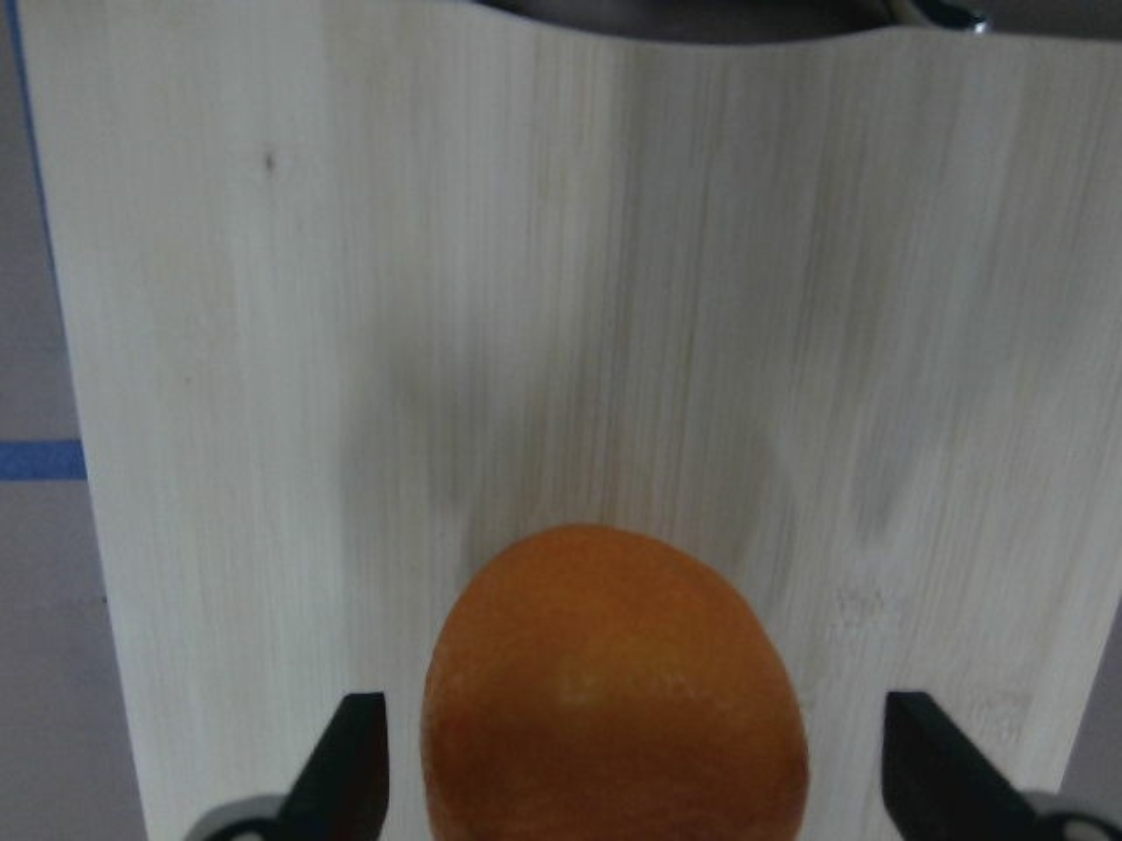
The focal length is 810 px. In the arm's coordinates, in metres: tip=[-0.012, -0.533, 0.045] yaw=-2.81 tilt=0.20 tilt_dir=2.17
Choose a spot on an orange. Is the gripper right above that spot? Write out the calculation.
Orange: at (609, 699)
Going straight down, the gripper lands at: (611, 622)
Gap right in the image ≈ -0.007 m
Gap up in the image ≈ 0.023 m, ignoring height (the point only appears below the landing spot because of the viewpoint)
Image right, in the arm's axes = (cos(yaw), sin(yaw)) = (cos(-2.81), sin(-2.81)) = (-0.946, -0.326)
Image up, in the arm's axes = (-sin(yaw), cos(yaw)) = (0.326, -0.946)
Move = gap right × image right + gap up × image up = -0.007 × (-0.946, -0.326) + 0.023 × (0.326, -0.946) = (0.014, -0.019) m
Goal = tip + move = (-0.012, -0.533) + (0.014, -0.019) = (0.002, -0.552) m
Distance to move = √(0.014² + (-0.019)²) = 0.024 m
Lined up (within 0.02 m)? 0.024 ≥ 0.02, so no
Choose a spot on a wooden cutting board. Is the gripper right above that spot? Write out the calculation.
Wooden cutting board: at (433, 281)
Going straight down, the gripper lands at: (611, 622)
Gap right in the image ≈ -0.036 m
Gap up in the image ≈ 0.082 m
Image right, in the arm's axes = (cos(yaw), sin(yaw)) = (cos(-2.81), sin(-2.81)) = (-0.946, -0.326)
Image up, in the arm's axes = (-sin(yaw), cos(yaw)) = (0.326, -0.946)
Move = gap right × image right + gap up × image up = -0.036 × (-0.946, -0.326) + 0.082 × (0.326, -0.946) = (0.061, -0.066) m
Goal = tip + move = (-0.012, -0.533) + (0.061, -0.066) = (0.049, -0.599) m
Distance to move = √(0.061² + (-0.066)²) = 0.090 m
Lined up (within 0.02 m)? 0.090 ≥ 0.02, so no
